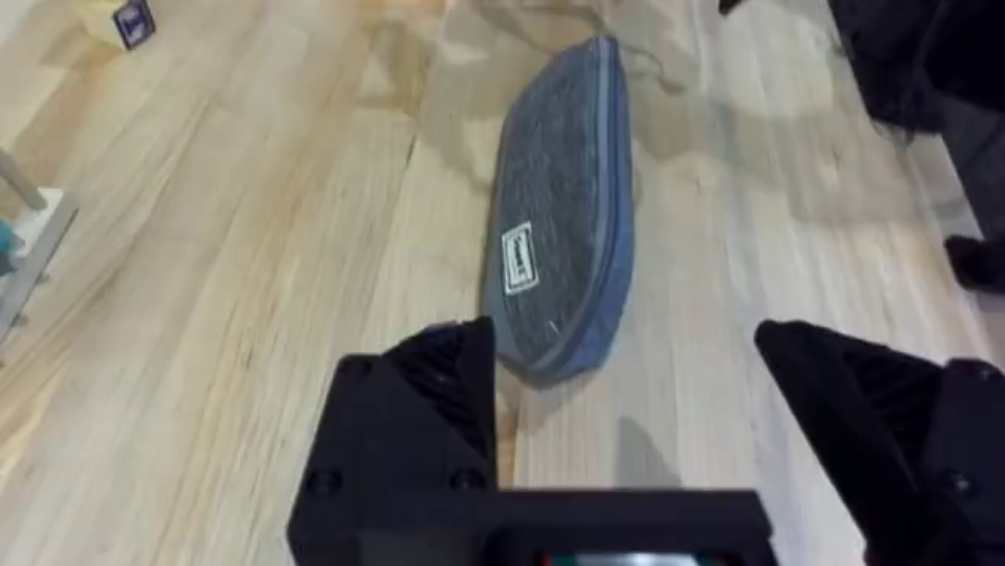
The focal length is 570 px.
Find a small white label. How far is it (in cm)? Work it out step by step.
Pixel: (518, 246)
Edge pixels: (517, 227), (521, 292)
Size in pixels = sqrt((521 - 517)**2 + (292 - 227)**2) = 65 px
Actual size ~ 3.6 cm
Depth = focal length * actual size / size in pixels = 570 * 3.6 / 65 = 31.6 cm
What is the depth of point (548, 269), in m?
0.278
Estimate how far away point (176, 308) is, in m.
0.307
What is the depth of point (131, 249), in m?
0.319
